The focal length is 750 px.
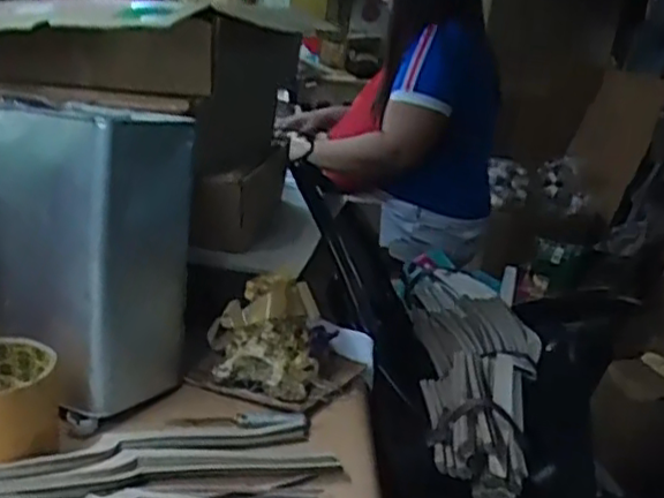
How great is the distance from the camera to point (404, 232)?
172.3 centimetres

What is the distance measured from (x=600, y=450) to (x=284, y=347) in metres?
1.331

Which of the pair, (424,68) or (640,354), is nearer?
(424,68)

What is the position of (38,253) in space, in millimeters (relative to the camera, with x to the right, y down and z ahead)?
(-225, 3, 566)

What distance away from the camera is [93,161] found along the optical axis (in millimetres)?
512

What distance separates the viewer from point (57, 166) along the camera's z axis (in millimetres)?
529

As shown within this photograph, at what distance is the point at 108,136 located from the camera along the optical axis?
0.513 meters

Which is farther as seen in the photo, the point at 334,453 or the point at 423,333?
the point at 423,333

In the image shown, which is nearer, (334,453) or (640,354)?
(334,453)

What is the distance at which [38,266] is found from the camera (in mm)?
569

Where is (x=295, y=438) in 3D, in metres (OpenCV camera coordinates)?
(-0.028, 0.144, 0.569)

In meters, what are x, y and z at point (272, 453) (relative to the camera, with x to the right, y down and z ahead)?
(-0.043, 0.149, 0.542)

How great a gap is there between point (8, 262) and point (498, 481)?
0.425m

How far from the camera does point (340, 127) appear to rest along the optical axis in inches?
74.42

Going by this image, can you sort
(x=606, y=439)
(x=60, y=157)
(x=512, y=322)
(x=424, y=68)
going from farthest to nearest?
(x=606, y=439), (x=424, y=68), (x=512, y=322), (x=60, y=157)

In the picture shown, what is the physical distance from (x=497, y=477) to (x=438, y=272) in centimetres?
37.1

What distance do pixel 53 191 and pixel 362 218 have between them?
0.480m

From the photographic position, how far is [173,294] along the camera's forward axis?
0.627m

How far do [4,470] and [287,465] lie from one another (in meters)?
0.187

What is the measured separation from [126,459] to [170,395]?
10.6 centimetres

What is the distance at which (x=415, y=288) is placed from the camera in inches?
38.16

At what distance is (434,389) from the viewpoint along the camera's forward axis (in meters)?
0.717

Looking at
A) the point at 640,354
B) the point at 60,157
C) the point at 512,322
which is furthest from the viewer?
the point at 640,354
